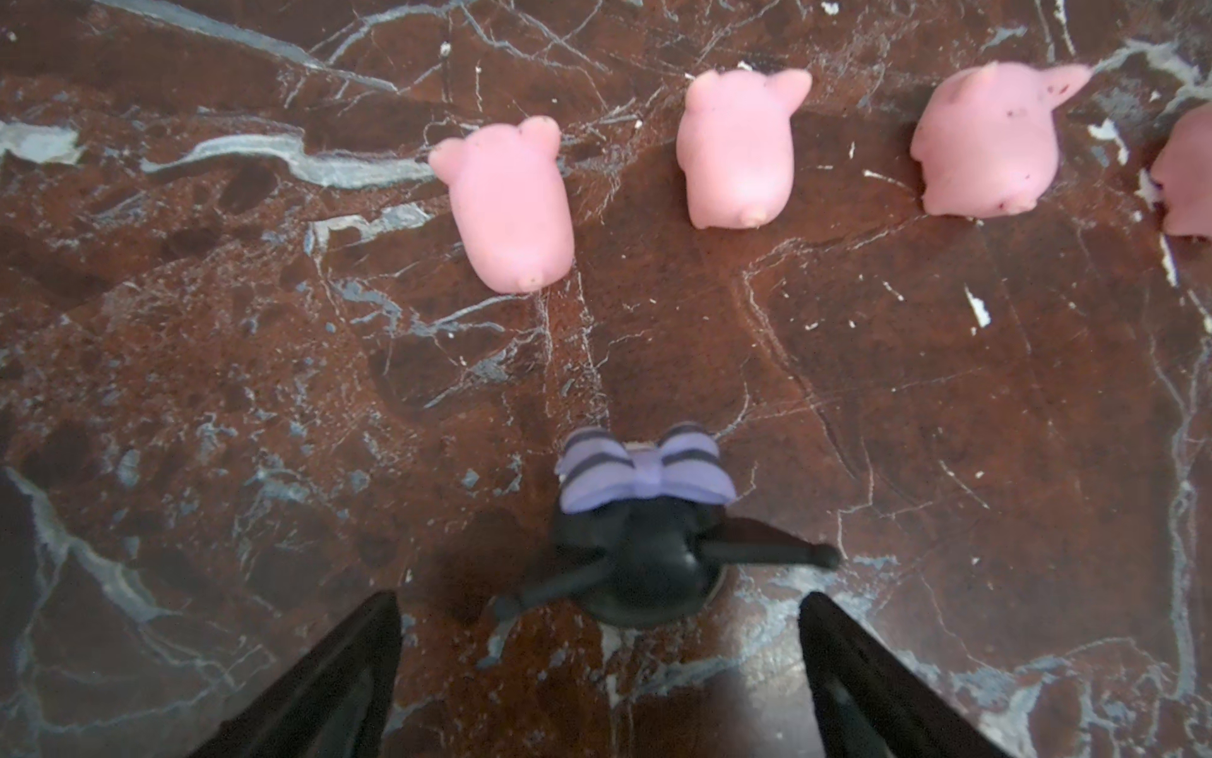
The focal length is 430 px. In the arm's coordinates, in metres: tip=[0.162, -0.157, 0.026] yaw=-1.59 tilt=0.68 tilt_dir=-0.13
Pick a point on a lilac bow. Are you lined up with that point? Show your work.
Lilac bow: at (608, 472)
Spot straight below the gripper: (603, 616)
Gap right in the picture ≈ -0.002 m
Gap up in the picture ≈ 0.030 m
Picture right, in the arm's axes = (cos(yaw), sin(yaw)) = (cos(-1.59), sin(-1.59)) = (-0.019, -1.000)
Picture up, in the arm's axes = (-sin(yaw), cos(yaw)) = (1.000, -0.019)
Move = gap right × picture right + gap up × picture up = -0.002 × (-0.019, -1.000) + 0.030 × (1.000, -0.019) = (0.030, 0.001) m
Target = tip + move = (0.162, -0.157) + (0.030, 0.001) = (0.192, -0.156) m
Length of the move = √(0.030² + 0.001²) = 0.030 m
Lined up (within 0.02 m)? 0.030 ≥ 0.02, so no
